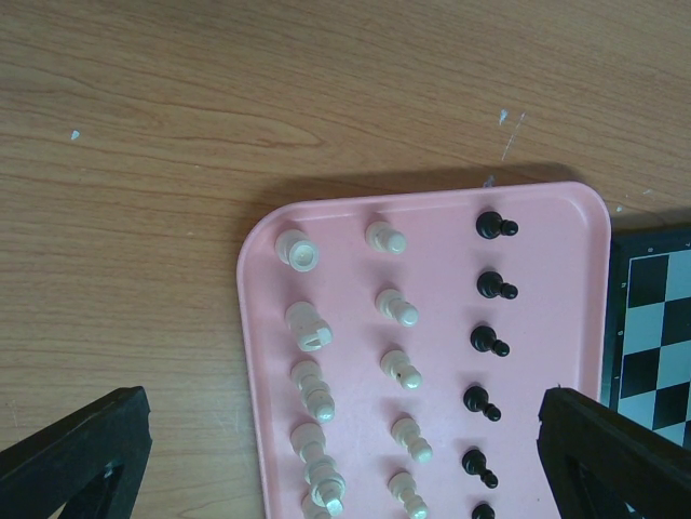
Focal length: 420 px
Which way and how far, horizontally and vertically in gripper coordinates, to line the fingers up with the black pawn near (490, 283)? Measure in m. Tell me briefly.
It's 0.084 meters right and 0.042 meters down.

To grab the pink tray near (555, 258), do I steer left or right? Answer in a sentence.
Compared with the jaws, the pink tray is off to the right.

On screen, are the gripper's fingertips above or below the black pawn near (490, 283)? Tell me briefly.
In the 2D image, the gripper's fingertips are below the black pawn near (490, 283).

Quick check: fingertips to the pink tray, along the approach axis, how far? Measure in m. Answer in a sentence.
Measured along the approach axis, the fingertips are short of the pink tray by 0.164 meters.

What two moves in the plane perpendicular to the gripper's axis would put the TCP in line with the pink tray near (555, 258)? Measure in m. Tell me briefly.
Move the gripper 0.130 meters right and 0.036 meters down.

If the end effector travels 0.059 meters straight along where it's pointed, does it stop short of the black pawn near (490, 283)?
Yes

